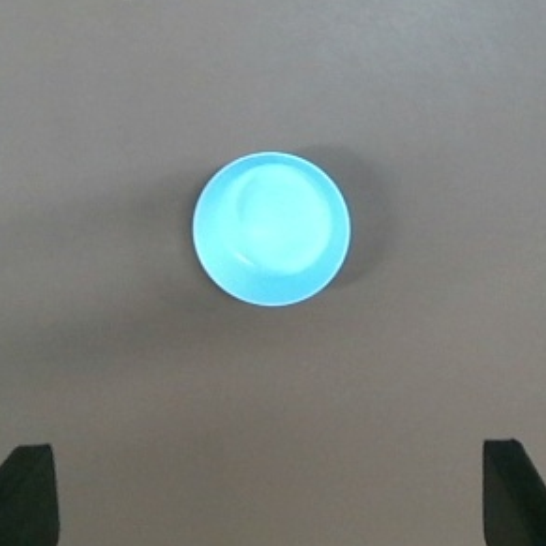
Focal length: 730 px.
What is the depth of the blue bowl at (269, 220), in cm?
58.4
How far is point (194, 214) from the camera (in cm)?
57.1
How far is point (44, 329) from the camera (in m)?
0.62
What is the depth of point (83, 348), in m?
0.62
